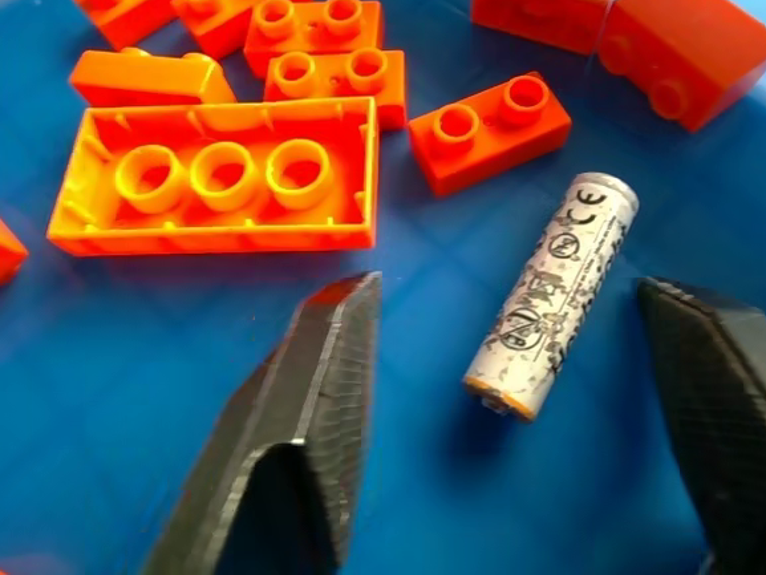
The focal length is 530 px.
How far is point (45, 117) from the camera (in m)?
0.13
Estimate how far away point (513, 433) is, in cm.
9.5
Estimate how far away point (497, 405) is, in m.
0.09
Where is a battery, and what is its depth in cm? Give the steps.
Location: (551, 294)
Edges: (520, 276), (588, 309)
Size in pixels = sqrt((588 - 520)**2 + (309 - 276)**2) = 76 px
Actual size ~ 1.3 cm
Distance = focal length * actual size / size in pixels = 530 * 1.3 / 76 = 9.1 cm
